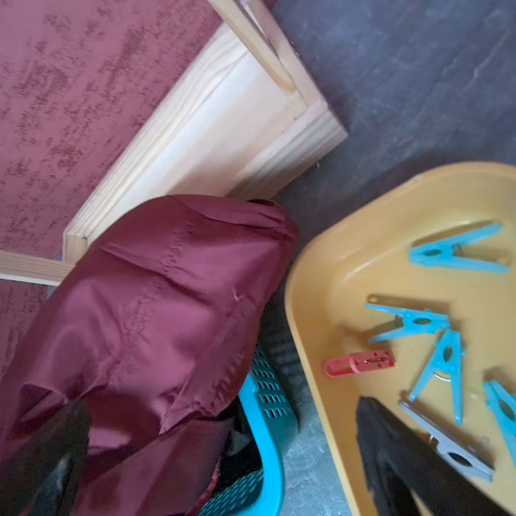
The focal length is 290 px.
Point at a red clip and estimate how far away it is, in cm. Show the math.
Pixel: (368, 360)
Opposite edges: (323, 369), (392, 356)
Size in pixels = sqrt((392 - 323)**2 + (369 - 356)**2) = 70 px
Actual size ~ 5.4 cm
Depth = focal length * actual size / size in pixels = 290 * 5.4 / 70 = 22.4 cm
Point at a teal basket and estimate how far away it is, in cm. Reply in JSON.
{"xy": [254, 495], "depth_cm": 18.7}
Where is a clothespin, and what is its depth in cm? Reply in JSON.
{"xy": [514, 422], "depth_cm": 17.3}
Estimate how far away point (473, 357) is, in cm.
19.8
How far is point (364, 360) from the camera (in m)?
0.206
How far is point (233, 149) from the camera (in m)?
0.404
